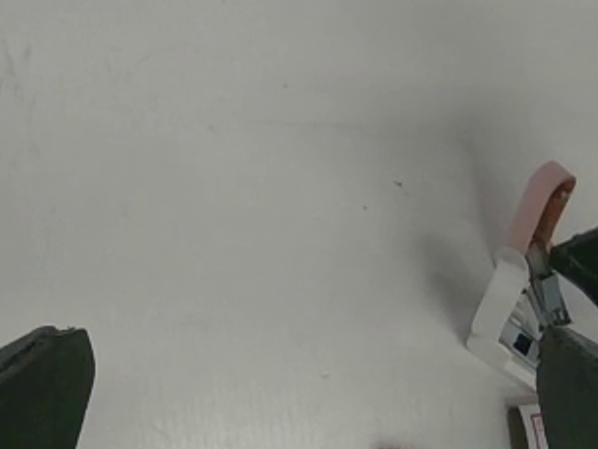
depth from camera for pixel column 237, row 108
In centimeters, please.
43.2 centimeters
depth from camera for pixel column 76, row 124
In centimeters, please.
39.6 centimeters
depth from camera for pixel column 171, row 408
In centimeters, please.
37.4 centimeters
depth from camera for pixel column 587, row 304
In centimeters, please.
48.5 centimeters
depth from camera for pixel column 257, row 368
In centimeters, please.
39.5 centimeters
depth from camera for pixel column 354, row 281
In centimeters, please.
42.9 centimeters
